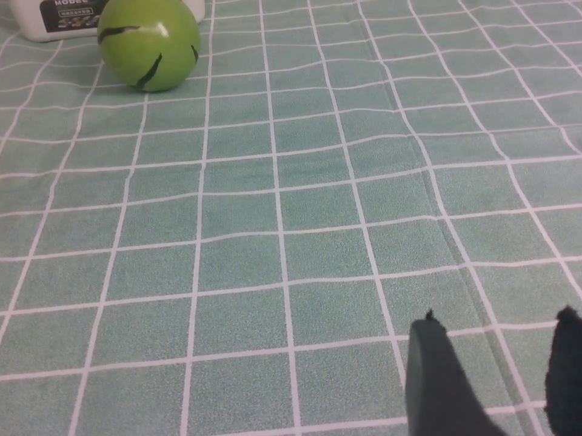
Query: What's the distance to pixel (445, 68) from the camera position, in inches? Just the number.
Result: 17.4
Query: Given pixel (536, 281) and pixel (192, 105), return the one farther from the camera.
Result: pixel (192, 105)
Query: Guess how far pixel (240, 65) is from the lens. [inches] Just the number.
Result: 18.4
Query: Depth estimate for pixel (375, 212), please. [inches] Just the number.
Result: 12.8
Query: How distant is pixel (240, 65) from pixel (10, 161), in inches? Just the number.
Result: 7.8
